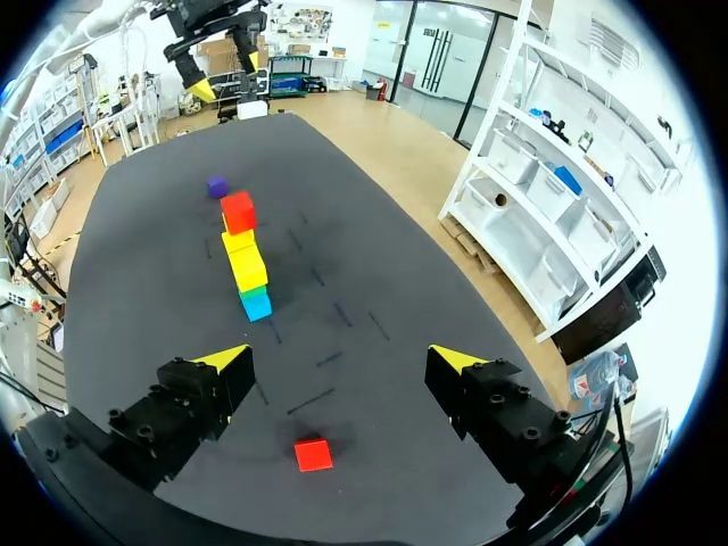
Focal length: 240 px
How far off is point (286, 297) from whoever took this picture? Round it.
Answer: Roughly 30 centimetres.
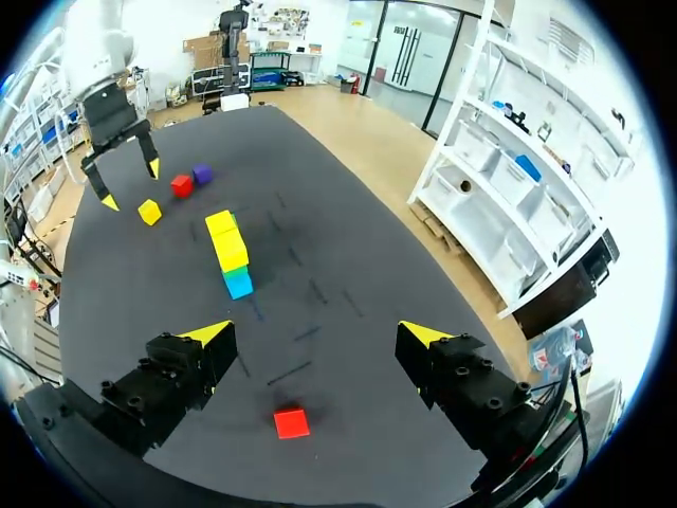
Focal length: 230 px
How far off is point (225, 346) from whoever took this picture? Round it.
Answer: Roughly 10 centimetres.
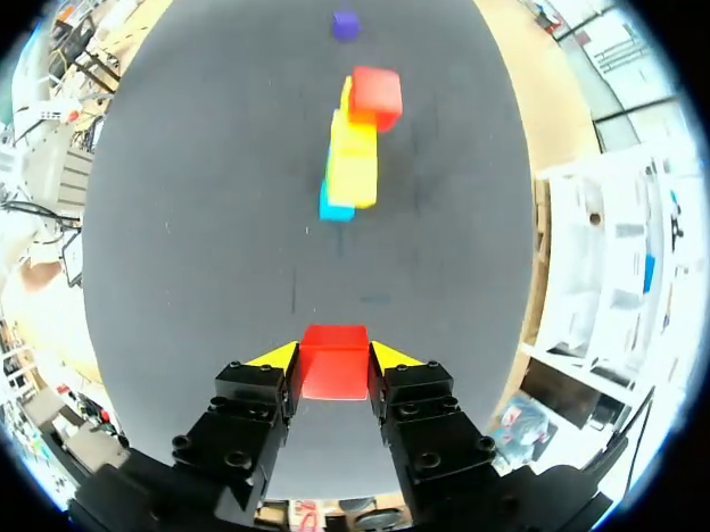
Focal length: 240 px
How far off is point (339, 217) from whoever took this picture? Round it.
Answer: Roughly 23 centimetres.
